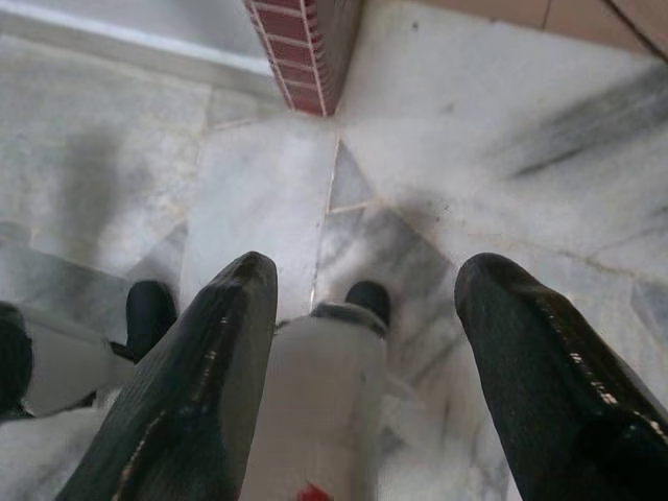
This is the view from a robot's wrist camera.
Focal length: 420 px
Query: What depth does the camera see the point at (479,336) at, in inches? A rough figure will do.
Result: approx. 4 in
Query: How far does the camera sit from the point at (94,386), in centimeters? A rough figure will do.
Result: approx. 42 cm
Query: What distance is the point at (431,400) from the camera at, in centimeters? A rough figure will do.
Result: approx. 62 cm
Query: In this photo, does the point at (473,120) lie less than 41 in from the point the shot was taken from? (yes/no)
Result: yes
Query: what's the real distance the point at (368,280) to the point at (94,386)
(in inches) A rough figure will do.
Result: approx. 15 in
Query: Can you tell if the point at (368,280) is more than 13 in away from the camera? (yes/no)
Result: yes
